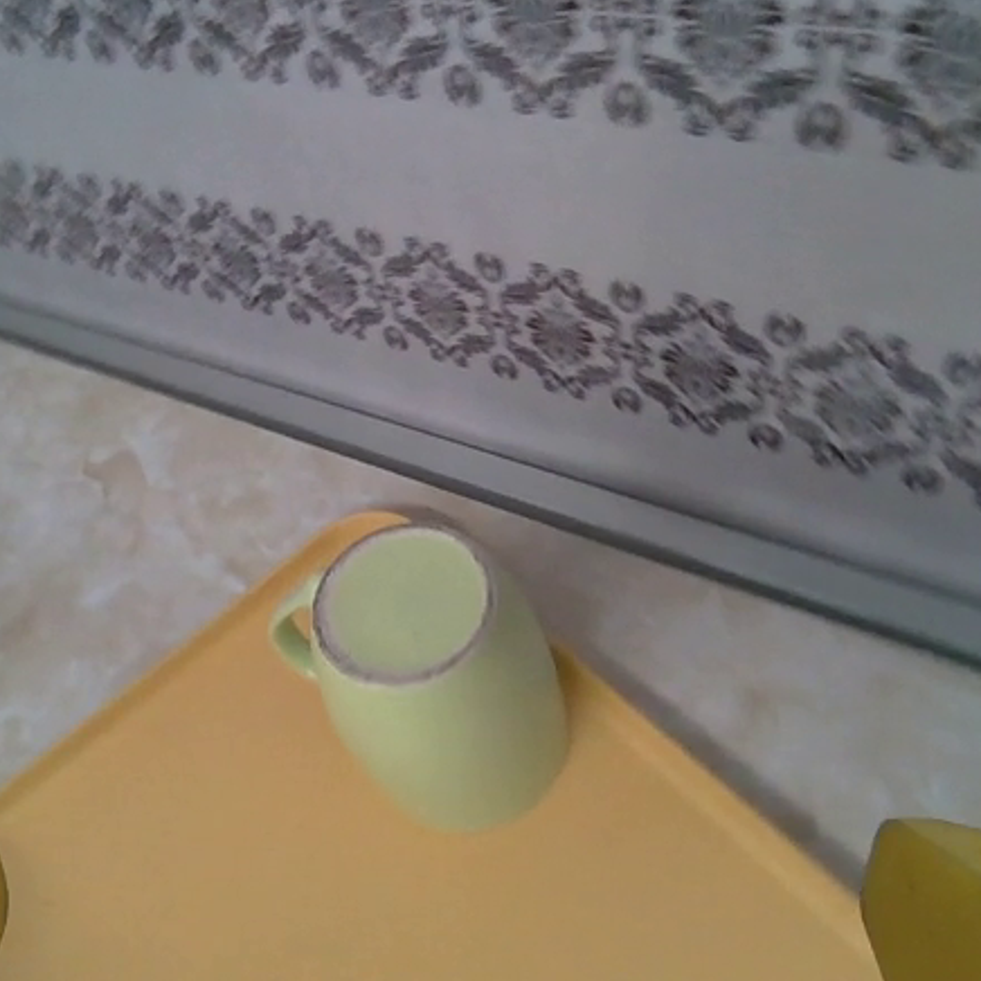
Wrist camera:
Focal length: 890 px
**Gripper fingertips to the pale green mug, straight line: more than 30 cm? Reply YES or NO.**
NO

**Does a 7.1 cm forward stroke of the gripper carry the fingertips past the yellow tray at (228, 903)? Reply YES or NO.**
NO

**Across the image, toward the yellow tray at (228, 903), which way does the pale green mug need to go? Left or right?**
left

**Which vertical image direction should the gripper follow to keep its distance from the yellow tray at (228, 903)?**
up

